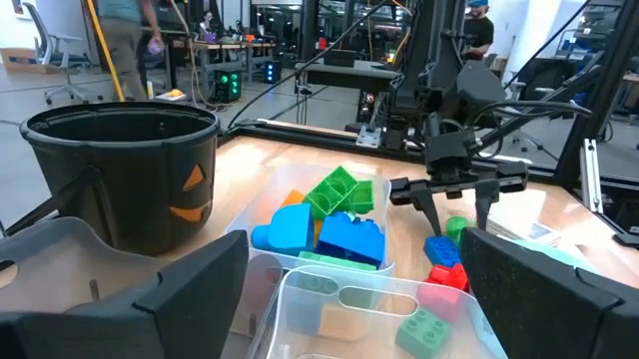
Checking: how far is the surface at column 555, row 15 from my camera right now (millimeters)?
3773mm.
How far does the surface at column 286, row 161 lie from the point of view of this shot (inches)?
25.8in.
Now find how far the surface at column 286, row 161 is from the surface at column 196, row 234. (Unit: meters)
0.292m.
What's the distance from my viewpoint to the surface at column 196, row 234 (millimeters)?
397mm.
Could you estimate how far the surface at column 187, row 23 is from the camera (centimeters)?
368.9cm.
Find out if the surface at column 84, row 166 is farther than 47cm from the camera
No.
